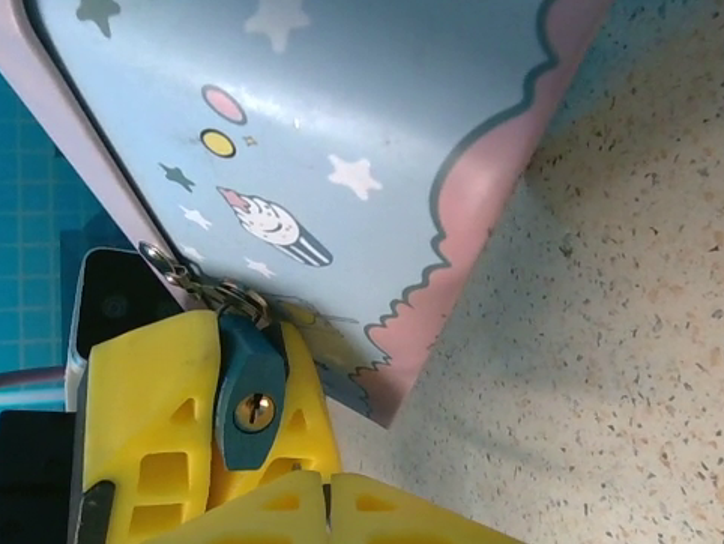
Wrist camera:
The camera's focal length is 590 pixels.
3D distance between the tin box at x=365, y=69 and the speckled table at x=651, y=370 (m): 0.159
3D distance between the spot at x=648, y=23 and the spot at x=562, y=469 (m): 0.155
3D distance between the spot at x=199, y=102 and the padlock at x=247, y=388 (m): 0.061
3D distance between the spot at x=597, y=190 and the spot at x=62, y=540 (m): 0.194
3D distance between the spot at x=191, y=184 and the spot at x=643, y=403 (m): 0.158
